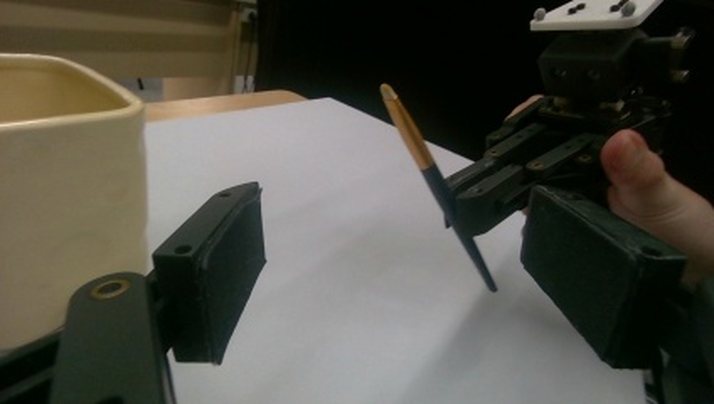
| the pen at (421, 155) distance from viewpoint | 15.2 centimetres |
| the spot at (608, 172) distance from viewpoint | 17.6 centimetres |
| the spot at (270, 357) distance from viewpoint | 20.3 centimetres |
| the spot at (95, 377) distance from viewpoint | 4.8 centimetres |
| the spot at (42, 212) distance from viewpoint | 14.6 centimetres |
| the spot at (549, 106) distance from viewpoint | 21.9 centimetres |
